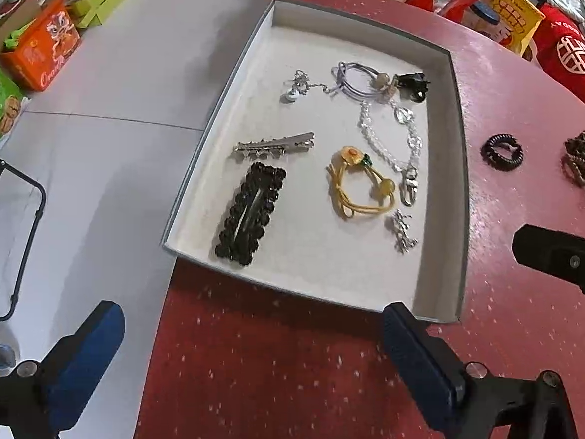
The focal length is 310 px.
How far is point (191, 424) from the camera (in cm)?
18.0
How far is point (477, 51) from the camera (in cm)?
31.2
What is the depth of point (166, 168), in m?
0.88
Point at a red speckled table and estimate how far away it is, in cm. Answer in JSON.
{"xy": [298, 413], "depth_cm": 18.2}
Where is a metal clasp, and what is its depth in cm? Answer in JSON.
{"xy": [410, 188], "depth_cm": 23.4}
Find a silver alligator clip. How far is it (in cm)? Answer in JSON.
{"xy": [274, 145], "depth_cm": 24.0}
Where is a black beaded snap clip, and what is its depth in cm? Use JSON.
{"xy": [252, 210], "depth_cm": 22.3}
